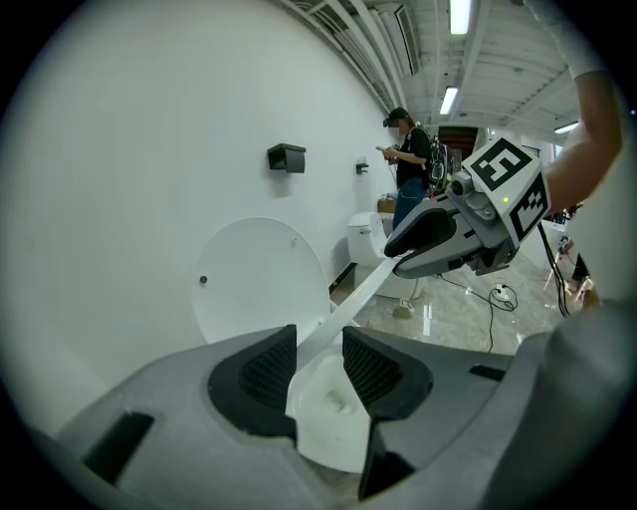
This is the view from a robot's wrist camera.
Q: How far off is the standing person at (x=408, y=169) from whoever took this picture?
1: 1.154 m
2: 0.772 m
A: 1
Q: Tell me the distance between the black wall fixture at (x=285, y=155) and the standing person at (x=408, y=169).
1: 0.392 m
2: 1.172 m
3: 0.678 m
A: 2
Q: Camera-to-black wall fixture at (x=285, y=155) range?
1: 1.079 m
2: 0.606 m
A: 2
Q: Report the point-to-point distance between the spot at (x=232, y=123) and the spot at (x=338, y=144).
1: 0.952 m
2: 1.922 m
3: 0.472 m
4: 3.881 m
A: 1
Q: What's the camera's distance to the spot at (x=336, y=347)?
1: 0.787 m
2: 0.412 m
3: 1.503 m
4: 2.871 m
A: 2
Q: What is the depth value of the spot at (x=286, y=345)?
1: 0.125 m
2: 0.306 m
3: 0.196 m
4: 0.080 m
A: 4
